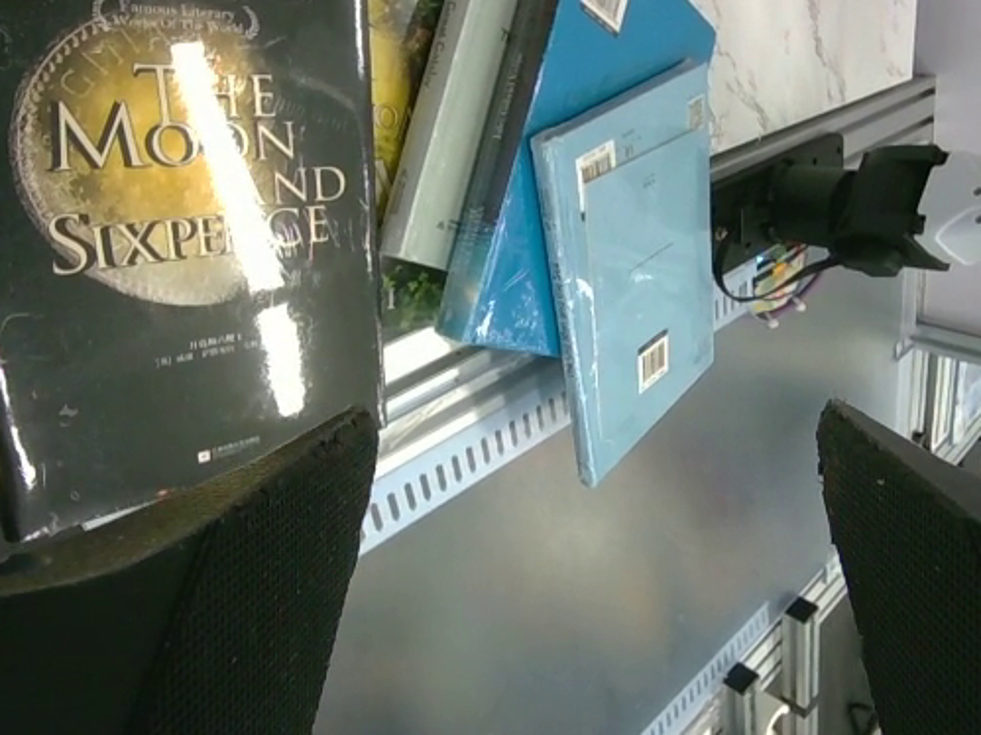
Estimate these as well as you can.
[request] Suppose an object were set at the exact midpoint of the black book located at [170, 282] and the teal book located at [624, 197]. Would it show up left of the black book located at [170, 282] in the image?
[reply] No
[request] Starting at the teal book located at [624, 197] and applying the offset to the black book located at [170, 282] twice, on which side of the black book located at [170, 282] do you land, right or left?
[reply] Left
